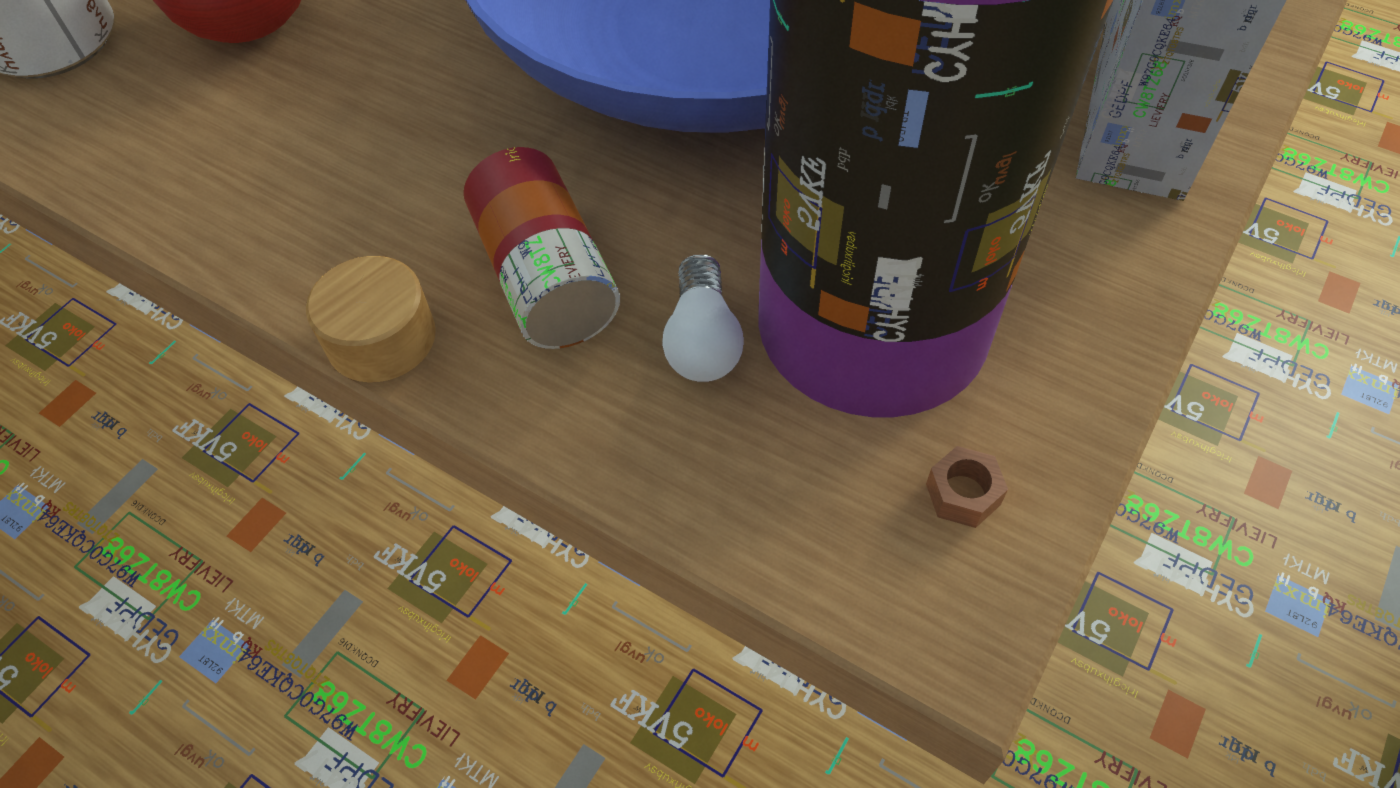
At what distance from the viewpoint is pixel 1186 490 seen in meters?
1.018

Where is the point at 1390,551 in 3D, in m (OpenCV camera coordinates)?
(0.632, 0.144, 0.979)

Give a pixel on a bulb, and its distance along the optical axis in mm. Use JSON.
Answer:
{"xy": [702, 324], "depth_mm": 321}

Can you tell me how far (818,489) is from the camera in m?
0.317

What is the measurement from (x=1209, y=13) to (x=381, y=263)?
0.863 feet

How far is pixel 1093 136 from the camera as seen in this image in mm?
365

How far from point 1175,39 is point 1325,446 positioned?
2.839 feet

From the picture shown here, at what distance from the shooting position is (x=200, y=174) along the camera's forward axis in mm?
394

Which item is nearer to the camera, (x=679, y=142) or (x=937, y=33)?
(x=937, y=33)

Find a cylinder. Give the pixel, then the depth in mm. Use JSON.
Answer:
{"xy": [371, 318], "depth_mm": 328}

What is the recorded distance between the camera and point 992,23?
0.208 m

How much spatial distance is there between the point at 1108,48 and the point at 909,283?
176 millimetres

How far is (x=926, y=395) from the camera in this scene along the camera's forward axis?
0.323 m

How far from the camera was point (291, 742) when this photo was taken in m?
0.907

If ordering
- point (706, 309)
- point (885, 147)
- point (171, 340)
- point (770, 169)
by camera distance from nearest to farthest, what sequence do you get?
point (885, 147) < point (770, 169) < point (706, 309) < point (171, 340)

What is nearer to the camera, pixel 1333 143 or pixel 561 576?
pixel 561 576

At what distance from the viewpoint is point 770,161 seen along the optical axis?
0.279m

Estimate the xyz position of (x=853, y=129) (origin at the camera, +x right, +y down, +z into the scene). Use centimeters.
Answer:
(3.4, -5.9, 23.9)

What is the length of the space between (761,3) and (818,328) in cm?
19.1
